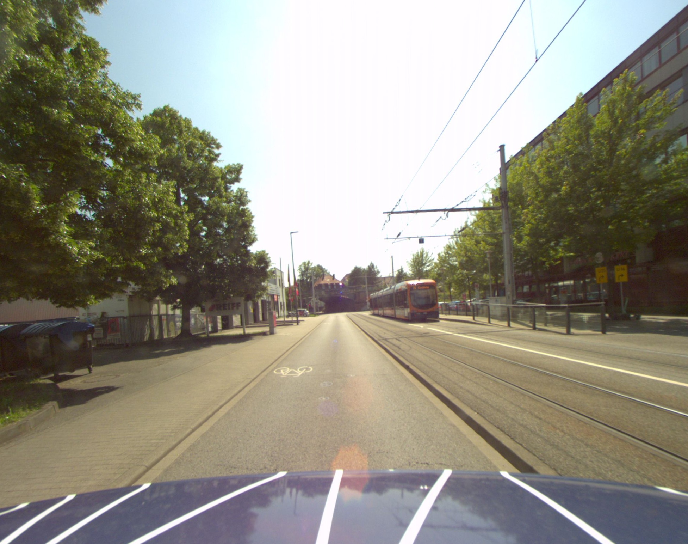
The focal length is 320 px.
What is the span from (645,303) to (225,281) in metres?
26.3

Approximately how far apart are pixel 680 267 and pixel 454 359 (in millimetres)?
19772

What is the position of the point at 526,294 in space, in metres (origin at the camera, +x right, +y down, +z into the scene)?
(19.22, 2.49, 34.13)

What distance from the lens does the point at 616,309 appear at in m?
22.5

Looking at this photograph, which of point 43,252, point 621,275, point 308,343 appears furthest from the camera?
point 621,275

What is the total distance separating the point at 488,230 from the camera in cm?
2420

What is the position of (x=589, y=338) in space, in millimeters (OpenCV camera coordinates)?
(8648, 2371, 11224)

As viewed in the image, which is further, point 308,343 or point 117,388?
point 308,343

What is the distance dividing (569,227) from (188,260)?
20.4 metres

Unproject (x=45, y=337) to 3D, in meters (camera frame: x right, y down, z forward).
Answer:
(-7.15, 1.57, 7.45)

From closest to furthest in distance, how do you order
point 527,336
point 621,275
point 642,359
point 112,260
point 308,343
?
point 112,260 < point 642,359 < point 527,336 < point 308,343 < point 621,275

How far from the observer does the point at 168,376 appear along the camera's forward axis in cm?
787

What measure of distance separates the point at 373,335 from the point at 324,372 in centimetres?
900

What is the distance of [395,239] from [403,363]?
9574 millimetres

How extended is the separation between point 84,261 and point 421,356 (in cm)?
820

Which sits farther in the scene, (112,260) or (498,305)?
(498,305)

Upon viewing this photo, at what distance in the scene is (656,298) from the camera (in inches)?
800

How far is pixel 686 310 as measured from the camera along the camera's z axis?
1786 cm

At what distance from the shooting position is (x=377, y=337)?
15.5m

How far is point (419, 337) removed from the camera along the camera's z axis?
14261 mm

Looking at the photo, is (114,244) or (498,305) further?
(498,305)

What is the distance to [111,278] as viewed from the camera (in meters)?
7.70

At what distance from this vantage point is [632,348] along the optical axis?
844 cm
